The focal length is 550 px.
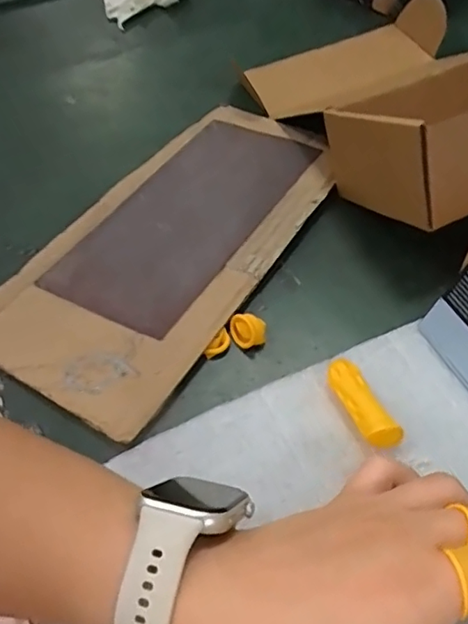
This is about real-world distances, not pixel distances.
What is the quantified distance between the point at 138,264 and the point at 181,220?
0.140ft

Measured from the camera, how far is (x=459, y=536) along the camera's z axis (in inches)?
7.50

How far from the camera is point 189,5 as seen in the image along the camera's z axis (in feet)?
1.743

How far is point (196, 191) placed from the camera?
1.238 ft

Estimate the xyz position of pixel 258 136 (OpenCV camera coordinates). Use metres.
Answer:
(0.019, -0.136, 0.418)

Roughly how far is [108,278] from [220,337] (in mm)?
86

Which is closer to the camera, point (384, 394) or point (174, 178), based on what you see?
point (384, 394)

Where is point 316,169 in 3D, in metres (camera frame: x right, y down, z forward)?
(0.061, -0.105, 0.395)

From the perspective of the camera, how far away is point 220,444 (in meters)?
0.284

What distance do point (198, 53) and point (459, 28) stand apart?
26.6cm

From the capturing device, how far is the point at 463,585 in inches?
6.86

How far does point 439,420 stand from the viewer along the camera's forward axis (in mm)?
297

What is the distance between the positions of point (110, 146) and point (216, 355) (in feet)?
0.765

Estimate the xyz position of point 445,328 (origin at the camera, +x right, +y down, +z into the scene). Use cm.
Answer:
(12.0, 0.9, 30.8)

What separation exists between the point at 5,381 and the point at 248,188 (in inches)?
7.81

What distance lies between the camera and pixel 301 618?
17.7cm

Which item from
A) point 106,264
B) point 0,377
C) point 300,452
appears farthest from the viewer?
point 106,264

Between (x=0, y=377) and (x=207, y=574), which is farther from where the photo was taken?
(x=0, y=377)

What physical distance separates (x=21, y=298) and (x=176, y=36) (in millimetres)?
303

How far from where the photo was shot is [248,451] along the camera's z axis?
28.1 cm

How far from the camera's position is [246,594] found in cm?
18.7

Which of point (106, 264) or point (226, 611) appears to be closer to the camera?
point (226, 611)

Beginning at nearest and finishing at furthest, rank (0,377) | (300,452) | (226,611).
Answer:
(226,611) < (300,452) < (0,377)
